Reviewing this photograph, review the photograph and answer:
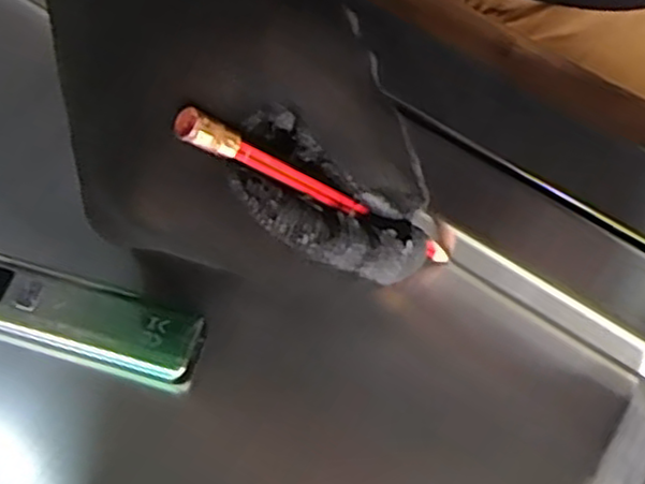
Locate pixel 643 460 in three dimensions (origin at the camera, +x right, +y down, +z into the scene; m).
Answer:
(0.106, 0.072, 0.240)

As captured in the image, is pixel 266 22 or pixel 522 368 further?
pixel 522 368

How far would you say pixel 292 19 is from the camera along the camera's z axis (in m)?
0.178

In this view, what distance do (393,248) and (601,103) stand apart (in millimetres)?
173

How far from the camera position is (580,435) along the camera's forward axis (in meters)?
0.234

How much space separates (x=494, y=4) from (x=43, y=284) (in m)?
0.292

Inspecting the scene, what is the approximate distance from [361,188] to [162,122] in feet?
0.198

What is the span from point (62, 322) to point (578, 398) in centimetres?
16.8

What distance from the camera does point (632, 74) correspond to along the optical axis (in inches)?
16.52

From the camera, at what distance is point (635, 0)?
38.5cm

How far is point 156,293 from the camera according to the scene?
9.82 inches

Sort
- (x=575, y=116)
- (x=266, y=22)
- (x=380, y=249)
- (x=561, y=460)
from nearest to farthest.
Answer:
(x=266, y=22)
(x=380, y=249)
(x=561, y=460)
(x=575, y=116)

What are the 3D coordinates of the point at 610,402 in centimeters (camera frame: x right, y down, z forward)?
(9.5, 5.3, 23.9)

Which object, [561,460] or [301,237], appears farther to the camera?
[561,460]

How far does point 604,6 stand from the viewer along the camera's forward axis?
39.0 centimetres

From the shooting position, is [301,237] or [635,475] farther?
[635,475]

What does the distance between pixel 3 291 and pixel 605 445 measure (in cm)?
19.8

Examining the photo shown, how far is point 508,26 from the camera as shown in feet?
1.343

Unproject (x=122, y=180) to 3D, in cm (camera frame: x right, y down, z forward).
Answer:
(-4.8, -1.5, 17.5)

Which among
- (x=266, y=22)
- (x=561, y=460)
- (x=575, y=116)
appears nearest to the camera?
(x=266, y=22)

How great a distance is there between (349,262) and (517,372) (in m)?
0.087

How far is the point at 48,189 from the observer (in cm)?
27.9

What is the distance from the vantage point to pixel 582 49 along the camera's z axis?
41.3 cm
